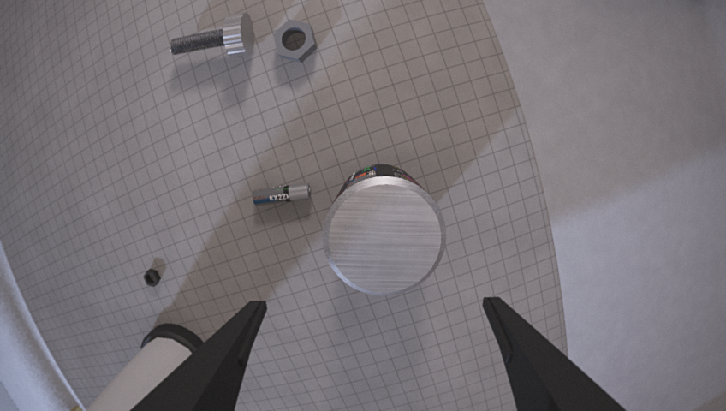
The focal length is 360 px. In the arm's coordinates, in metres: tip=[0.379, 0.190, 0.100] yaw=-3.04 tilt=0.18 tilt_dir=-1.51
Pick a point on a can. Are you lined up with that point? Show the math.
Can: at (383, 231)
Spot straight below the gripper: (373, 255)
Gap right in the picture ≈ 0.005 m
Gap up in the picture ≈ 0.014 m
Picture right, in the arm's axes = (cos(yaw), sin(yaw)) = (cos(-3.04), sin(-3.04)) = (-0.995, -0.101)
Picture up, in the arm's axes = (-sin(yaw), cos(yaw)) = (0.101, -0.995)
Move = gap right × picture right + gap up × picture up = 0.005 × (-0.995, -0.101) + 0.014 × (0.101, -0.995) = (-0.004, -0.014) m
Target = tip + move = (0.379, 0.190) + (-0.004, -0.014) = (0.375, 0.176) m
Distance to move = √((-0.004)² + (-0.014)²) = 0.015 m
Lined up (within 0.02 m)? 0.015 < 0.02, so yes
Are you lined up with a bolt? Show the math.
Bolt: at (232, 37)
Spot straight below the gripper: (373, 255)
Gap right in the picture ≈ -0.110 m
Gap up in the picture ≈ 0.156 m
Picture right, in the arm's axes = (cos(yaw), sin(yaw)) = (cos(-3.04), sin(-3.04)) = (-0.995, -0.101)
Picture up, in the arm's axes = (-sin(yaw), cos(yaw)) = (0.101, -0.995)
Move = gap right × picture right + gap up × picture up = -0.110 × (-0.995, -0.101) + 0.156 × (0.101, -0.995) = (0.125, -0.144) m
Target = tip + move = (0.379, 0.190) + (0.125, -0.144) = (0.504, 0.046) m
Distance to move = √(0.125² + (-0.144)²) = 0.191 m
Lined up (within 0.02 m)? 0.191 ≥ 0.02, so no
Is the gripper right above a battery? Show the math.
Battery: at (282, 193)
Spot straight below the gripper: (373, 255)
Gap right in the picture ≈ -0.077 m
Gap up in the picture ≈ 0.023 m
Picture right, in the arm's axes = (cos(yaw), sin(yaw)) = (cos(-3.04), sin(-3.04)) = (-0.995, -0.101)
Picture up, in the arm's axes = (-sin(yaw), cos(yaw)) = (0.101, -0.995)
Move = gap right × picture right + gap up × picture up = -0.077 × (-0.995, -0.101) + 0.023 × (0.101, -0.995) = (0.079, -0.015) m
Target = tip + move = (0.379, 0.190) + (0.079, -0.015) = (0.458, 0.175) m
Distance to move = √(0.079² + (-0.015)²) = 0.080 m
Lined up (within 0.02 m)? 0.080 ≥ 0.02, so no
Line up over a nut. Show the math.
Nut: at (289, 31)
Spot straight below the gripper: (373, 255)
Gap right in the picture ≈ -0.067 m
Gap up in the picture ≈ 0.164 m
Picture right, in the arm's axes = (cos(yaw), sin(yaw)) = (cos(-3.04), sin(-3.04)) = (-0.995, -0.101)
Picture up, in the arm's axes = (-sin(yaw), cos(yaw)) = (0.101, -0.995)
Move = gap right × picture right + gap up × picture up = -0.067 × (-0.995, -0.101) + 0.164 × (0.101, -0.995) = (0.083, -0.156) m
Target = tip + move = (0.379, 0.190) + (0.083, -0.156) = (0.462, 0.034) m
Distance to move = √(0.083² + (-0.156)²) = 0.177 m
Lined up before the move (within 0.02 m)? 0.177 ≥ 0.02, so no
